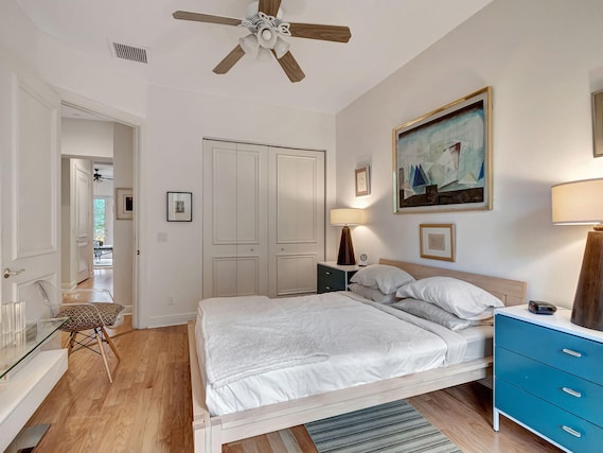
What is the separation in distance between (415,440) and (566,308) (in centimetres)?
121

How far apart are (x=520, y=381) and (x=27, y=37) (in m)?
4.09

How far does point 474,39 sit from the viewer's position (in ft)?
7.54

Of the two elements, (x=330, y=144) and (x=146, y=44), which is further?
(x=330, y=144)

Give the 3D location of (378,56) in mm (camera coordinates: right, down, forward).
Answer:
(767, -1680, 2869)

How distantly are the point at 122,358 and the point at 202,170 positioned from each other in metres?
2.20

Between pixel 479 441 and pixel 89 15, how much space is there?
4.00m

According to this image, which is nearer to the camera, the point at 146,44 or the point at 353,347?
the point at 353,347

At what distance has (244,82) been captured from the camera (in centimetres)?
342

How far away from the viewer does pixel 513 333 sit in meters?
1.61

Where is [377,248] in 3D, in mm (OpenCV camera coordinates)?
(915, 267, 3473)

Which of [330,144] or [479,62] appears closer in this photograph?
[479,62]

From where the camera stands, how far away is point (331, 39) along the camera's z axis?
2.08 meters

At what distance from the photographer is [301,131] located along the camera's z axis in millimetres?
4203

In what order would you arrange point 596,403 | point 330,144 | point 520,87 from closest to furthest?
point 596,403
point 520,87
point 330,144

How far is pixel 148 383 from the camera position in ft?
7.45

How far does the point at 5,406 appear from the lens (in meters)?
1.27

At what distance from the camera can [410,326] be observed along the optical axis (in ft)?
6.32

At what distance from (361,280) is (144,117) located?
3.05m

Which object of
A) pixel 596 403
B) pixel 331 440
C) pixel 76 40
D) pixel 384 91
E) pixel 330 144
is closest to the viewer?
pixel 596 403

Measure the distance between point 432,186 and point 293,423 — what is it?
7.30 feet

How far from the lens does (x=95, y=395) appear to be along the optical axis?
6.93 feet

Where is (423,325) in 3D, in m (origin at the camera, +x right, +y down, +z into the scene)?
(0.82, 0.67, 1.95)
